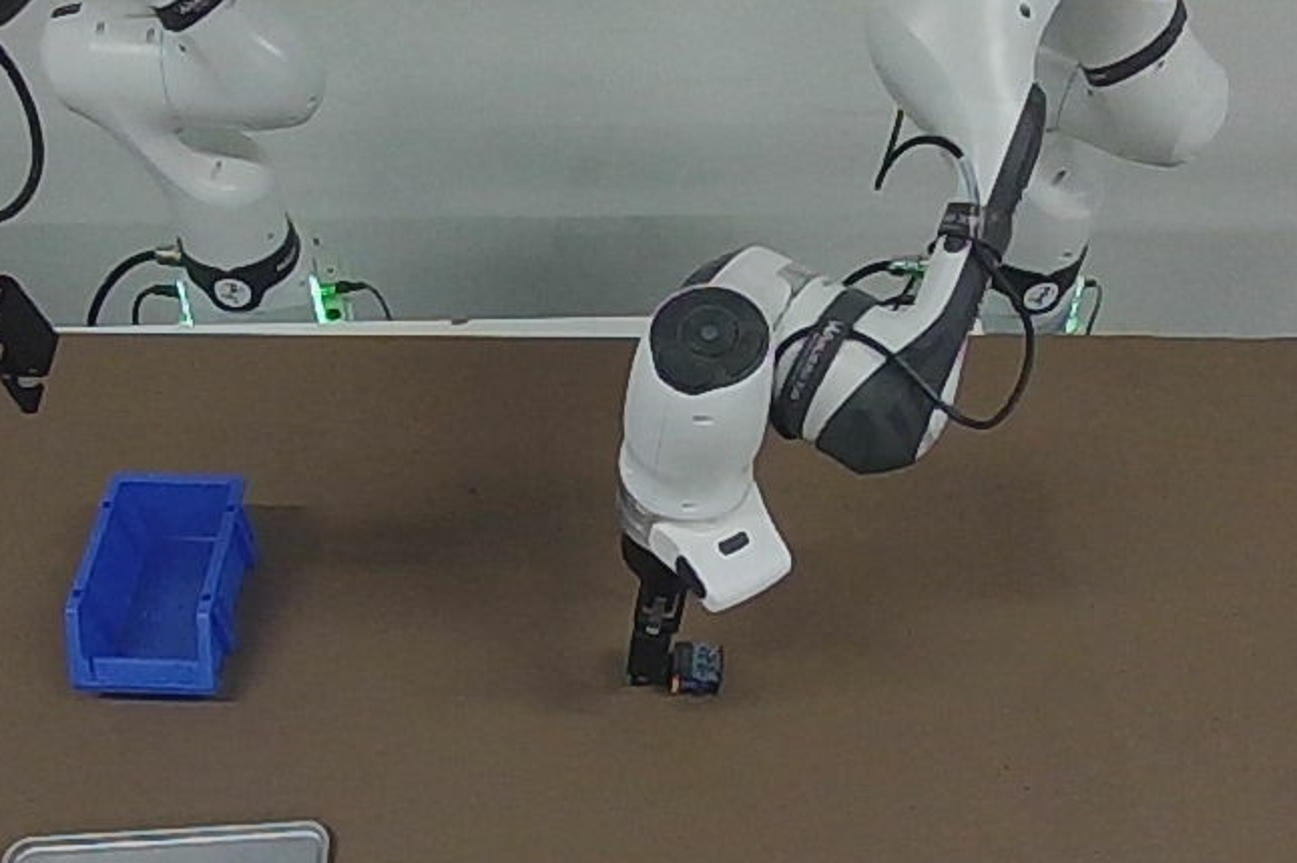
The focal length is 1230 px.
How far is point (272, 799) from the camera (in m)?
0.95
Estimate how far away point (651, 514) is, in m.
0.79
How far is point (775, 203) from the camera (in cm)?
188.1
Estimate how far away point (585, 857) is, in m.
0.92
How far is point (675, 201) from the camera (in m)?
1.87
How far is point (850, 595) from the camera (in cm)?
107.0
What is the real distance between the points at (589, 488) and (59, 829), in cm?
51.8
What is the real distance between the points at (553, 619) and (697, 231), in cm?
106.7
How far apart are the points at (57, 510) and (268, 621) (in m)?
0.23
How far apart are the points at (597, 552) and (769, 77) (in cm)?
93.1
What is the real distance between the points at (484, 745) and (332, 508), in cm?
28.2
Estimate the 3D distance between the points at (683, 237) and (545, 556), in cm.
100.3
